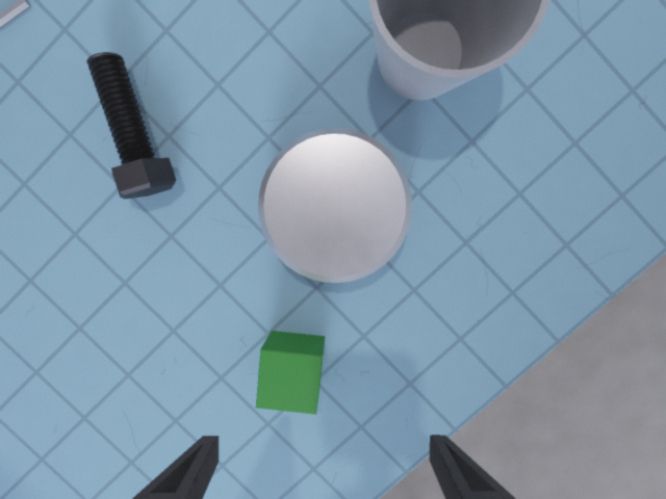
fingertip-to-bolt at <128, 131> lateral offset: Left by 11.1 cm
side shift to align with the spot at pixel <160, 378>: Left by 11.0 cm
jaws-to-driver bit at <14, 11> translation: Left by 18.6 cm, up by 18.9 cm and forward by 14.1 cm
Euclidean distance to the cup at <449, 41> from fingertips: 22.7 cm
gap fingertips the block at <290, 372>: 11.1 cm
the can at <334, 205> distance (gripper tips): 12.8 cm
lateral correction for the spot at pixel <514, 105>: Right by 11.5 cm
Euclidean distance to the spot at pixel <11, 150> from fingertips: 27.0 cm
